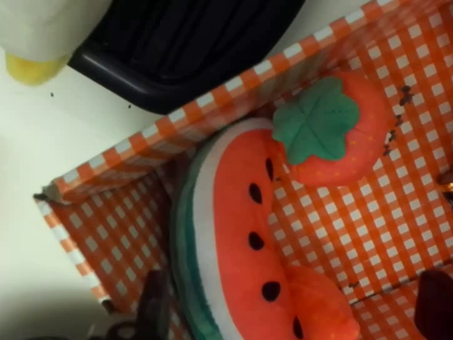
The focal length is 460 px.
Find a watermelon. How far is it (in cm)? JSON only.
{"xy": [238, 306], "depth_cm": 18.3}
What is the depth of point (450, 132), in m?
0.244
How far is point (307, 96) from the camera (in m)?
0.204
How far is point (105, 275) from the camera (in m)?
0.176
